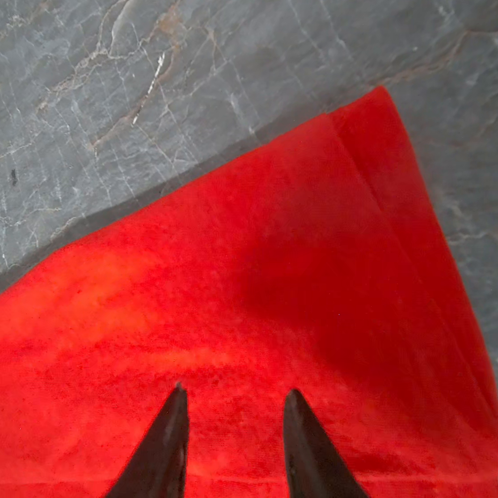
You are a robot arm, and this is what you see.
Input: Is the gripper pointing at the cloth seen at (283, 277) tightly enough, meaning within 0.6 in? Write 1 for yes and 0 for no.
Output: 0
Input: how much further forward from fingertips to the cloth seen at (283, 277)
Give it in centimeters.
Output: Around 3.5 cm forward.
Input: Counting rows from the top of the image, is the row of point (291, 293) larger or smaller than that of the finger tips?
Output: The row number is smaller for point (291, 293).
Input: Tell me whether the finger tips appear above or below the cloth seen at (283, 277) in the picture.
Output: In the picture, the finger tips are below the cloth seen at (283, 277).
